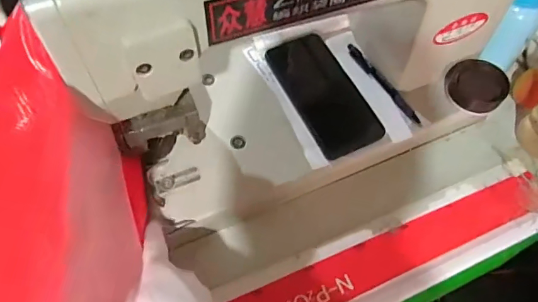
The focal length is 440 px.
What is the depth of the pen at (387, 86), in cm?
53.9
